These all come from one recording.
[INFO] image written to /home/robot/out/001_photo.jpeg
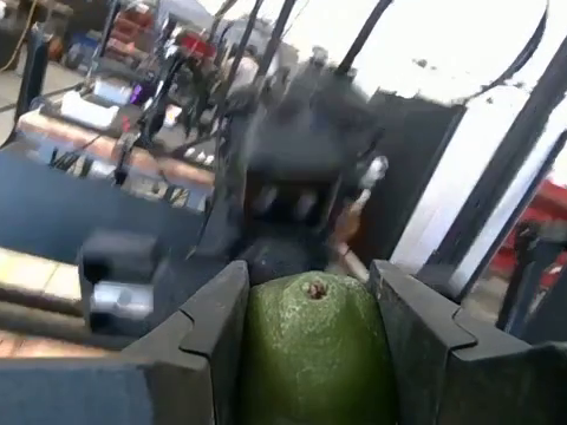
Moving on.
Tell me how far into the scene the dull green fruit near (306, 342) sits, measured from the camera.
3 inches.
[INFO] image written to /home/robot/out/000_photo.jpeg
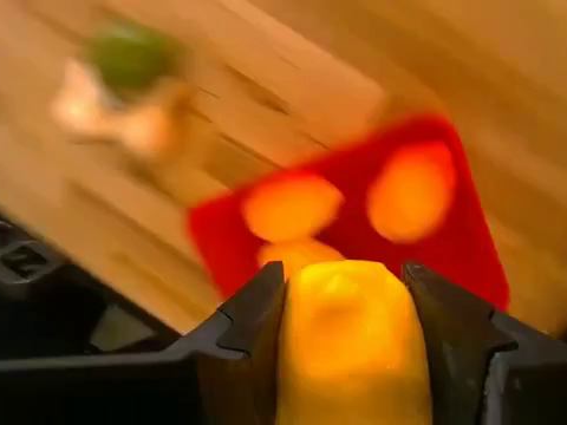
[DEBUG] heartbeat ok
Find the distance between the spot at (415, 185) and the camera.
9 inches.
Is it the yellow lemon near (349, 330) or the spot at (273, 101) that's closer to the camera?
The yellow lemon near (349, 330).
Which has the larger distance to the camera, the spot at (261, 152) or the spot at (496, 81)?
The spot at (261, 152).
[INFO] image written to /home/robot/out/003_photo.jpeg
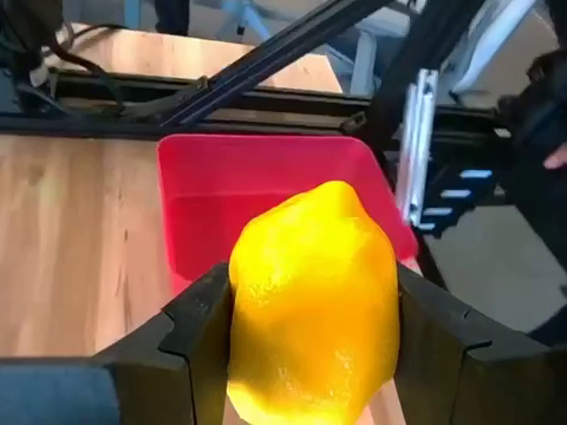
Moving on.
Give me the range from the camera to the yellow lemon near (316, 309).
3 inches.
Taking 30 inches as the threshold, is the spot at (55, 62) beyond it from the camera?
Nope.
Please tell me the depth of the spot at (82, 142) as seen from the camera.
14 inches.
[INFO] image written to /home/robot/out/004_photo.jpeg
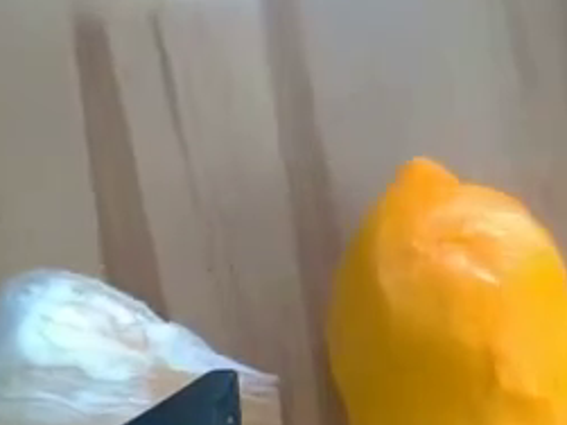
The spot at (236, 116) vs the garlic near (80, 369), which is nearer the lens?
The garlic near (80, 369).
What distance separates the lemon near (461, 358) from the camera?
5 inches.
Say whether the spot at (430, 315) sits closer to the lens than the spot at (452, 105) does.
Yep.
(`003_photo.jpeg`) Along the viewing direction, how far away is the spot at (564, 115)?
19 inches.
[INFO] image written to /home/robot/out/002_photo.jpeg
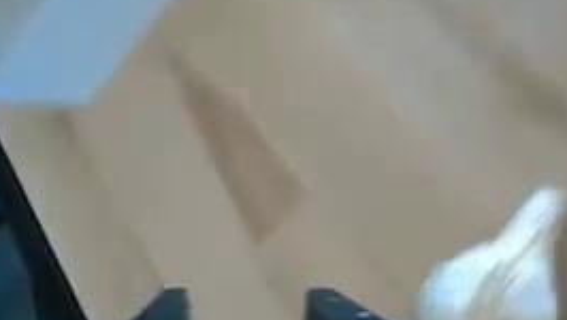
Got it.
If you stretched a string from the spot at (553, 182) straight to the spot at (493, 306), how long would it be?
2 inches.
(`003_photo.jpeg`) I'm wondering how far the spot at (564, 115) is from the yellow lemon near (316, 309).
21 inches.
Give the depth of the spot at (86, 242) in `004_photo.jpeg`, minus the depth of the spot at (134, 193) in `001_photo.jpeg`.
-50 inches.
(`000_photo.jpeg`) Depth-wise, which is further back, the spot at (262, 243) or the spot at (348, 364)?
The spot at (262, 243).
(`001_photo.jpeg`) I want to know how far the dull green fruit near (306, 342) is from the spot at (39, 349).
22 inches.
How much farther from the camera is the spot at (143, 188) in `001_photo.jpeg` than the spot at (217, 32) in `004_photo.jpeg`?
51 inches.
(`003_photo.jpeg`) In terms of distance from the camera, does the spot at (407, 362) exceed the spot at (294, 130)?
Nope.
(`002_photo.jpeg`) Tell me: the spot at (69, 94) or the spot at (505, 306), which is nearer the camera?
The spot at (505, 306).
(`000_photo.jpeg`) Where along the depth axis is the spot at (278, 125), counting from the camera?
11 inches.
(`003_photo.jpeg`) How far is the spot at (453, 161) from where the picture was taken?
19 inches.
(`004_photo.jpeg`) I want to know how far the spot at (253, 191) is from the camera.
7 inches.
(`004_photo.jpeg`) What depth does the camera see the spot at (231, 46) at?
7 inches.
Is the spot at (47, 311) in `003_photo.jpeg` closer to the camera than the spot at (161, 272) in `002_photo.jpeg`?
Yep.
